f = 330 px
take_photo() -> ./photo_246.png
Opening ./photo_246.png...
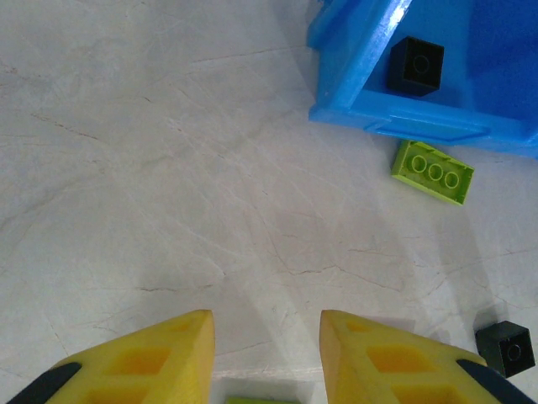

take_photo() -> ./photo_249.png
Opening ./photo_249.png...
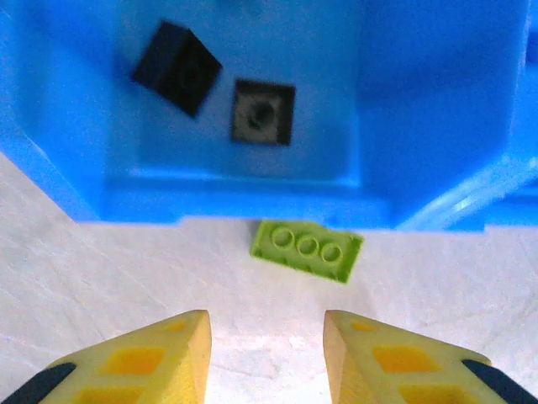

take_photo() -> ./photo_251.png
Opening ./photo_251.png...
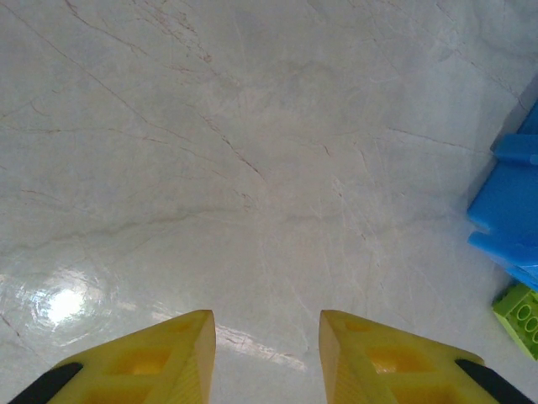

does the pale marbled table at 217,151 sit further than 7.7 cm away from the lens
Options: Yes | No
Yes
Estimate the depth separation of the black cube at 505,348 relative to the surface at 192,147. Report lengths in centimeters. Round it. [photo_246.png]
3 cm
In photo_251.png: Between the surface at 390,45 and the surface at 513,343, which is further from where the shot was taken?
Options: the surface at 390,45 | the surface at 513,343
the surface at 513,343
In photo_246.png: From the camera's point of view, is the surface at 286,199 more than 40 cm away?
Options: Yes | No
No
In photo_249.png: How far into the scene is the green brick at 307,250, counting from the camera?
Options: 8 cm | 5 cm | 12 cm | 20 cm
20 cm
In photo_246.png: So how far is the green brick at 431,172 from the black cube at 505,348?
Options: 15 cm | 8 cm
15 cm
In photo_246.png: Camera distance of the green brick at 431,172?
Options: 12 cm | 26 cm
26 cm
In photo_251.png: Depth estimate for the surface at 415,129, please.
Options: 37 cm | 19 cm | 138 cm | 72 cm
19 cm
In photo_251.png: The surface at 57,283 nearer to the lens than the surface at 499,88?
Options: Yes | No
Yes
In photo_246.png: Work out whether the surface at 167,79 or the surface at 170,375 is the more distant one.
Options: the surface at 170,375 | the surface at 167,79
the surface at 167,79
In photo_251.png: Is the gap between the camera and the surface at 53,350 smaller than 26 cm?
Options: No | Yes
Yes
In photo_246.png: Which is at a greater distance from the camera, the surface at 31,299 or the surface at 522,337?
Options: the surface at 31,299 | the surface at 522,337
the surface at 522,337
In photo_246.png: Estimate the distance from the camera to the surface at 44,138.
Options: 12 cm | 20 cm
20 cm
